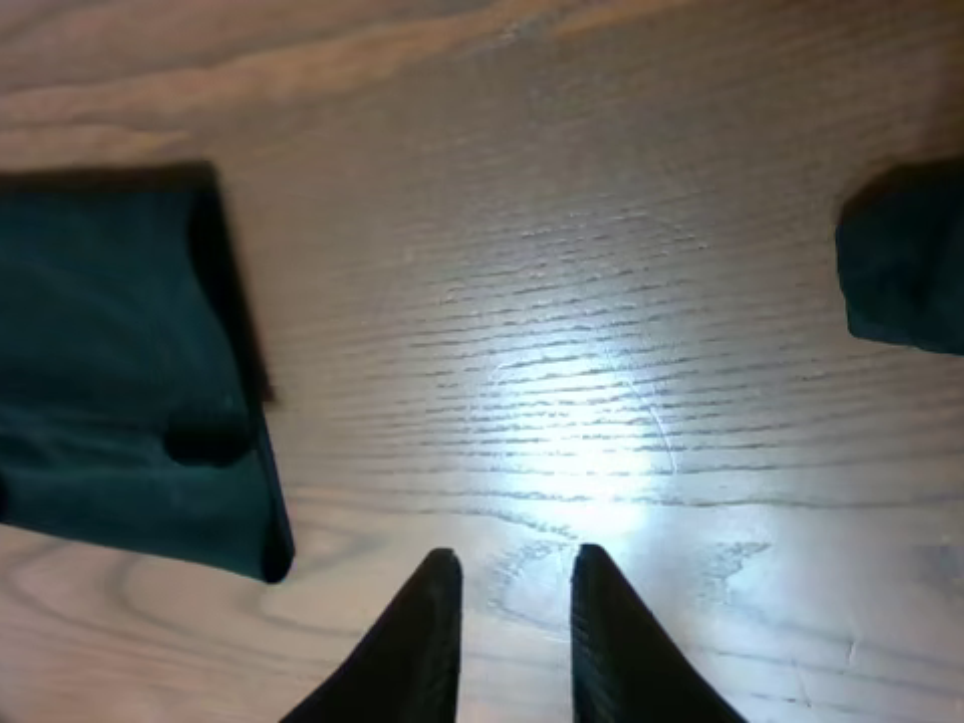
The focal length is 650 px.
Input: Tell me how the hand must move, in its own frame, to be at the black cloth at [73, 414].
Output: Left by 204 millimeters, down by 75 millimeters, forward by 185 millimeters
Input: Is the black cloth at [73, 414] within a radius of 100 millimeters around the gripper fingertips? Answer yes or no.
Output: No
